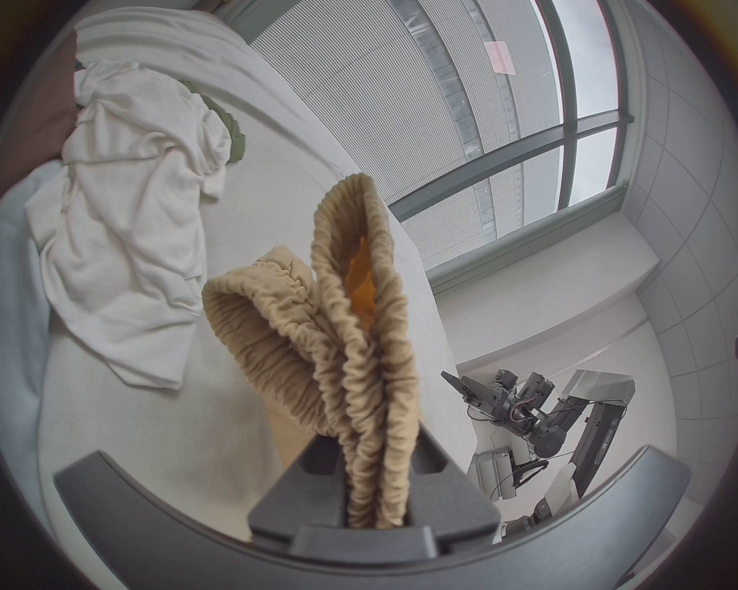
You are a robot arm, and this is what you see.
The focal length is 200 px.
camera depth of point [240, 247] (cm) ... 18.5
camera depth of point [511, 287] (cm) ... 169.8
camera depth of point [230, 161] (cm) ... 19.7
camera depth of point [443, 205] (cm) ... 132.8
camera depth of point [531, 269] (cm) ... 163.1
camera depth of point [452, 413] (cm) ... 60.3
